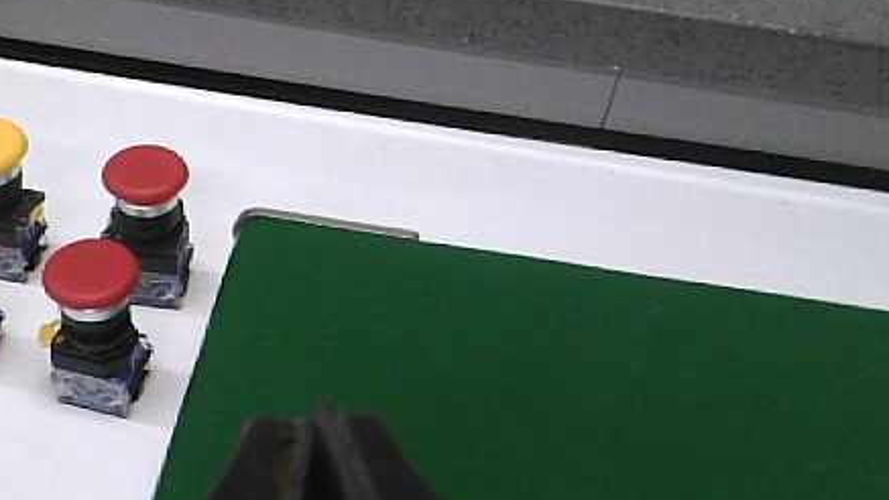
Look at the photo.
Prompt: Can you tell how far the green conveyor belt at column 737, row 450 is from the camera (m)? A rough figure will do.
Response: approximately 0.36 m

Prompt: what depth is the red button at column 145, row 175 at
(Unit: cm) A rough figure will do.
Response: approximately 44 cm

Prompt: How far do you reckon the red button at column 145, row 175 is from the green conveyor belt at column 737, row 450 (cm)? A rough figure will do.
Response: approximately 26 cm

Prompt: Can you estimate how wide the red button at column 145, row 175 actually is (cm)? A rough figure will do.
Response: approximately 4 cm

